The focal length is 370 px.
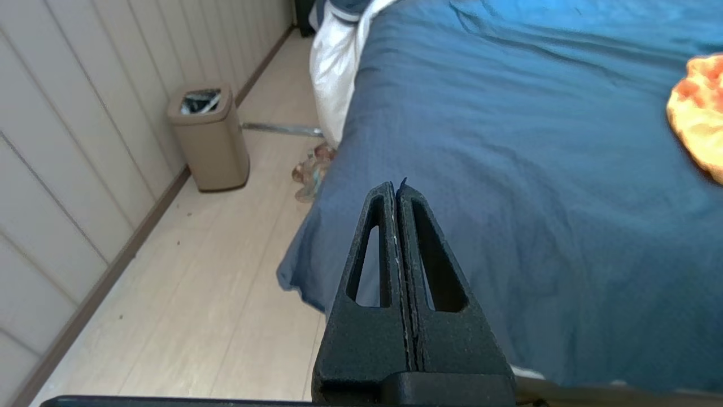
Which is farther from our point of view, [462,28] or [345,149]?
[462,28]

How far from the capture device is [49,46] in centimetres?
72.4

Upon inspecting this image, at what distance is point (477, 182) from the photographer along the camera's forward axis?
376mm

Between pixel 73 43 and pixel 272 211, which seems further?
pixel 272 211

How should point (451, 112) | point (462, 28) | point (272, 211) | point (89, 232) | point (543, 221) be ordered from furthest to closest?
point (272, 211) > point (89, 232) > point (462, 28) > point (451, 112) > point (543, 221)

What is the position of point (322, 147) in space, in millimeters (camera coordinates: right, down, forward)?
(-138, -212, 1272)

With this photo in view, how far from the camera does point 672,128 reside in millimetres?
439

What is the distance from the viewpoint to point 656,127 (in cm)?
44.3

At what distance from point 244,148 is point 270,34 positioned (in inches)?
34.51

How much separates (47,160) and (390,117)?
2.475ft

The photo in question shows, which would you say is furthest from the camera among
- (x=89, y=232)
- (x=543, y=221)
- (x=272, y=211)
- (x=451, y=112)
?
(x=272, y=211)

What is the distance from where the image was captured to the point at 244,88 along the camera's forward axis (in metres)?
1.566

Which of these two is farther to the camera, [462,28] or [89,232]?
[89,232]

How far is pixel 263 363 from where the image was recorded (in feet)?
2.626

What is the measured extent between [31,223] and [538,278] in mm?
938

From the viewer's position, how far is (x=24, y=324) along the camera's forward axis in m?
0.762

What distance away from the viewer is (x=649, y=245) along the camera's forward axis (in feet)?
1.139

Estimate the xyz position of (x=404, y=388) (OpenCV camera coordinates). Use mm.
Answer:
(7, 30, 61)

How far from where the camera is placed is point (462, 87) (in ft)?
1.655

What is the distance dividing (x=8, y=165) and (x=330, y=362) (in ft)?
2.999

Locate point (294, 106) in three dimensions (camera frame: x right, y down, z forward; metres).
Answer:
(-0.279, -0.424, 1.513)

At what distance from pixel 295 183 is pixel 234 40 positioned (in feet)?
2.278

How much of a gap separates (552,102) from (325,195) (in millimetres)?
332
